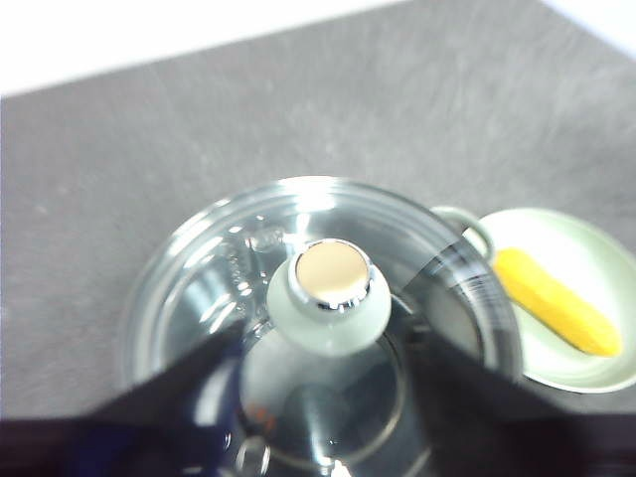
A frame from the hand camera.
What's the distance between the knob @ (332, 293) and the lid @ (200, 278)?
Just about 130 mm.
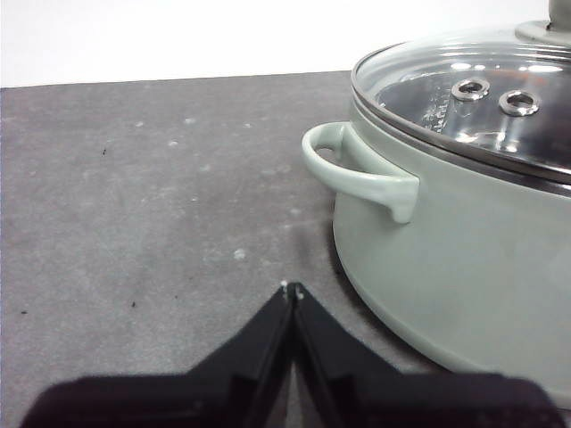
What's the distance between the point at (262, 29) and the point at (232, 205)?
Just about 442 mm.
